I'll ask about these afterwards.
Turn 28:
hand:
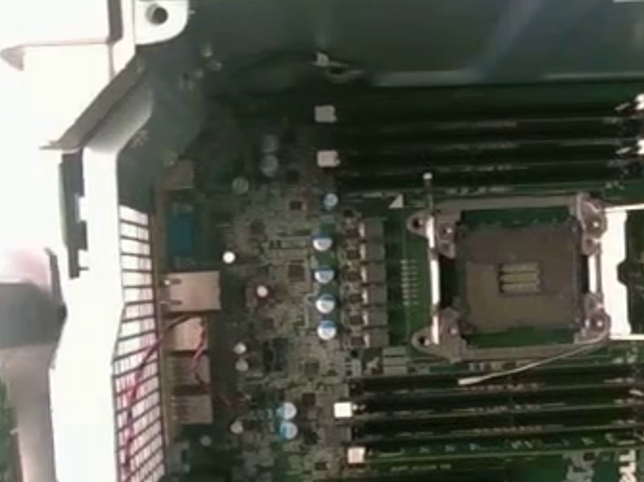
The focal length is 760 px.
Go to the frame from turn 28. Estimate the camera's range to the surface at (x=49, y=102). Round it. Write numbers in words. twenty-two centimetres
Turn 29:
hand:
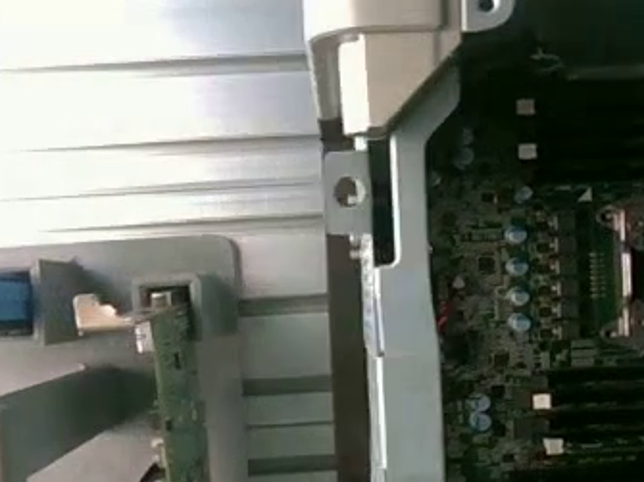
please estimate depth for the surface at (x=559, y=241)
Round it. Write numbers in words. thirty-five centimetres
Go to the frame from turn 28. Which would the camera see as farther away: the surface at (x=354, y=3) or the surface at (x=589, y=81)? the surface at (x=589, y=81)
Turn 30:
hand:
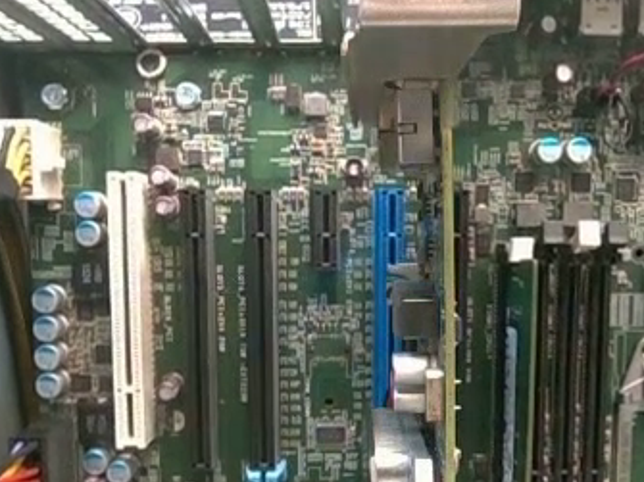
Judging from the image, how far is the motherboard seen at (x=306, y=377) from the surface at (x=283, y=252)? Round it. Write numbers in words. four centimetres
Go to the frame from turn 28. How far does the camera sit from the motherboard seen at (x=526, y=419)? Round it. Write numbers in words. thirty-five centimetres
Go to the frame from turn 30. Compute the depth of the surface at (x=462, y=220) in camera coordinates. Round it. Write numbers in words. twenty-four centimetres
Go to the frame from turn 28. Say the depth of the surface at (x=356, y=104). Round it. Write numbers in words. thirty-six centimetres
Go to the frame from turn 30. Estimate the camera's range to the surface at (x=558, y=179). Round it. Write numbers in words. twenty-four centimetres
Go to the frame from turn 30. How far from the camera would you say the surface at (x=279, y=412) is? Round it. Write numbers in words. twenty-five centimetres
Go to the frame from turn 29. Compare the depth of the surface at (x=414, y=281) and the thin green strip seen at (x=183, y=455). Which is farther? the thin green strip seen at (x=183, y=455)
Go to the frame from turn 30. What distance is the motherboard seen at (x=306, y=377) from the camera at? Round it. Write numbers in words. twenty-five centimetres
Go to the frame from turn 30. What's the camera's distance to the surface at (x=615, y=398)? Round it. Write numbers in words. twenty-five centimetres
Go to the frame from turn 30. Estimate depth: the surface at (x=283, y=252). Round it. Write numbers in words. twenty-five centimetres
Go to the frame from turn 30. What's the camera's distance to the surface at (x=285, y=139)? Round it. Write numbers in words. twenty-five centimetres
